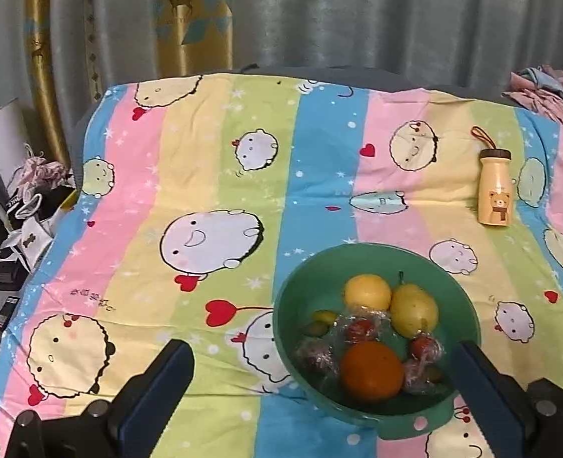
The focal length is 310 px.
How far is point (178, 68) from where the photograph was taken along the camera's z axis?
2.617ft

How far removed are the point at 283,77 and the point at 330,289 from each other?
0.394 metres

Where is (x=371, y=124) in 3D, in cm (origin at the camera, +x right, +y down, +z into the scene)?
(15.4, -18.8, 50.6)

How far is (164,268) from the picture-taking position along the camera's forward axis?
1.414 ft

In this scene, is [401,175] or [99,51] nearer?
[401,175]

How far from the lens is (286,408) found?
0.272m

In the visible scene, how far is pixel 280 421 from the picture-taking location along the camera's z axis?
0.860ft

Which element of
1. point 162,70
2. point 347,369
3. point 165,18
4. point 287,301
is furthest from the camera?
point 162,70

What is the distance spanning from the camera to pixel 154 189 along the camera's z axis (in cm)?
55.7

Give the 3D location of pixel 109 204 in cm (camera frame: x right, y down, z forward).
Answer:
(-34.3, -5.3, 54.1)

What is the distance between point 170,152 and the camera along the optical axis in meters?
0.536

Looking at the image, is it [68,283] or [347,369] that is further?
[68,283]

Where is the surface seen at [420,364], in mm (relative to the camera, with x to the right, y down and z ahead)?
(141, 140, 271)

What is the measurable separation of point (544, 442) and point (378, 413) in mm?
241

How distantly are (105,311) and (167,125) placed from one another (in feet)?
1.111

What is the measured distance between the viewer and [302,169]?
0.543 meters

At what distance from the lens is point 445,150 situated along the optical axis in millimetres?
493

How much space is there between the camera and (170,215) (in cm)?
52.8

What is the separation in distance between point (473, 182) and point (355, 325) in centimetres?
40.0

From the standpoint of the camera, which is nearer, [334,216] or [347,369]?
[347,369]

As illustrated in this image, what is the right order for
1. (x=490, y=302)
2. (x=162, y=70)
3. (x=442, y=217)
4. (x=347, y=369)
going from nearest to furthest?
(x=347, y=369) < (x=490, y=302) < (x=442, y=217) < (x=162, y=70)

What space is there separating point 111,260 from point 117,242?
41 millimetres

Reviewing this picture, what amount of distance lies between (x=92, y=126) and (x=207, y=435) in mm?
586
